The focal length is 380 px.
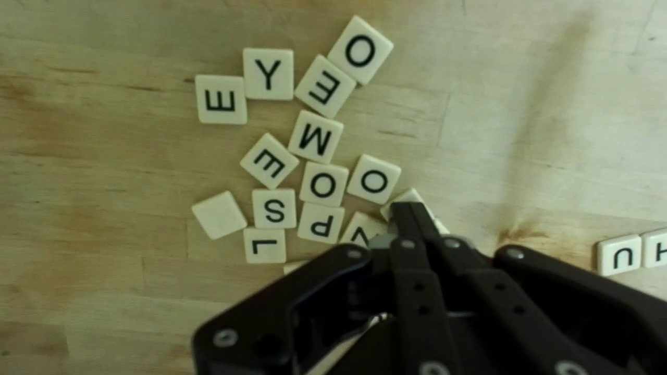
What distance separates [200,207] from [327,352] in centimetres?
9.0

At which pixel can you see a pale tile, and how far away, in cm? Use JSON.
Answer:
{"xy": [410, 196], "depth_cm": 17.0}

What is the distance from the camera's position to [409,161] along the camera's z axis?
0.546ft

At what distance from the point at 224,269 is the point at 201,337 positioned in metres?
0.104

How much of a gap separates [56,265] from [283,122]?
0.432ft

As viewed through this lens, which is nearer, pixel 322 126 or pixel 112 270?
pixel 322 126

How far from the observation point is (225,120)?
0.501 ft

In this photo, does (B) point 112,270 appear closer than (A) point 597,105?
No

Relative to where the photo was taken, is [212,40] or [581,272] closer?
[581,272]

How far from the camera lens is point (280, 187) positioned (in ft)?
0.552

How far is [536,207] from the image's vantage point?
177mm

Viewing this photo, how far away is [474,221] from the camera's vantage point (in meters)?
0.179

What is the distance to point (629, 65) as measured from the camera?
6.01 inches

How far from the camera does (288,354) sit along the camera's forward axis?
0.286 feet

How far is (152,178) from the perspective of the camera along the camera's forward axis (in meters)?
0.166

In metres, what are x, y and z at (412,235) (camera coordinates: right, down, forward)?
(0.027, 0.016, 0.136)

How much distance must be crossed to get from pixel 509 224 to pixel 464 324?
103 mm

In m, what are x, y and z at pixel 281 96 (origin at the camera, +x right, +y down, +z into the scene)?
(-0.022, -0.036, 0.150)
